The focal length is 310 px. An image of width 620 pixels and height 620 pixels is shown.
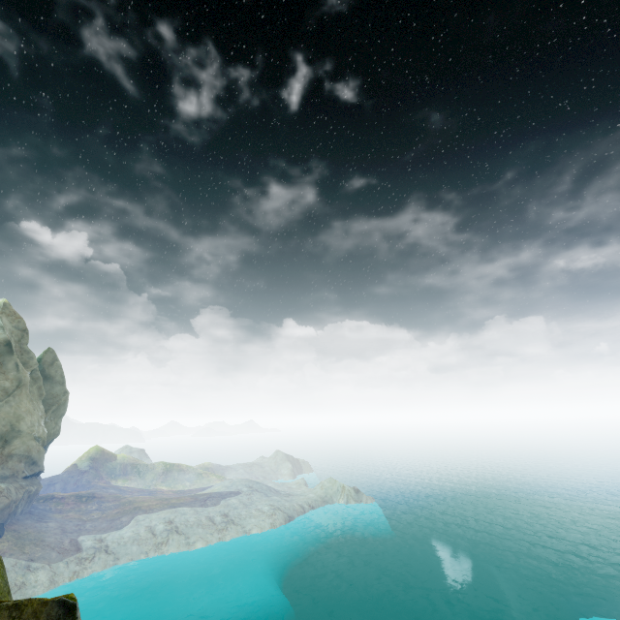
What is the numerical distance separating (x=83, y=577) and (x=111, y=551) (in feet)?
12.3

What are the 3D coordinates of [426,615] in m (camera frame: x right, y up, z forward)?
(14.83, -38.82, 39.38)

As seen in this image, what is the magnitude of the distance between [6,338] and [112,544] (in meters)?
31.9

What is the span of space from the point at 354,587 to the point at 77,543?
1473 inches

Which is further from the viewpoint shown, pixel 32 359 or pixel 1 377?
pixel 32 359

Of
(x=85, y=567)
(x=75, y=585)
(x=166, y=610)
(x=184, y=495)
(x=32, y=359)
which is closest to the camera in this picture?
(x=166, y=610)

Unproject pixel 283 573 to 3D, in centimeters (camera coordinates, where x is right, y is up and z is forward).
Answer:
(-342, -3373, 3975)

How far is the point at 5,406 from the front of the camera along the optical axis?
40.5 m

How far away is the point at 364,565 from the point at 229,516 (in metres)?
23.1

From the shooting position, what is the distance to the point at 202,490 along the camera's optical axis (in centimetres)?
5812

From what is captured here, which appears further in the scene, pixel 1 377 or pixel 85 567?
pixel 1 377

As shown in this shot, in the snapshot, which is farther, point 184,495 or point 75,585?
point 184,495

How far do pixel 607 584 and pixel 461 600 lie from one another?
79.7 ft

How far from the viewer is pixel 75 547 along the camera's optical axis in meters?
34.4

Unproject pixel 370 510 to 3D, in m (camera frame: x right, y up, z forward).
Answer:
(10.82, -35.75, 55.41)

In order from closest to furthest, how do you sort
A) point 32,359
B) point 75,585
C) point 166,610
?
point 166,610 → point 75,585 → point 32,359

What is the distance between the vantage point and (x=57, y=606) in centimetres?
642

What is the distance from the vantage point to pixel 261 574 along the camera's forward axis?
113 feet

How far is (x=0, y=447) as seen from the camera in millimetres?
37938

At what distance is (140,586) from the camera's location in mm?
32531

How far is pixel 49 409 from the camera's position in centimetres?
5188

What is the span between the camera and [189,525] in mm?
41344

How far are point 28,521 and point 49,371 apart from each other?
26.7m
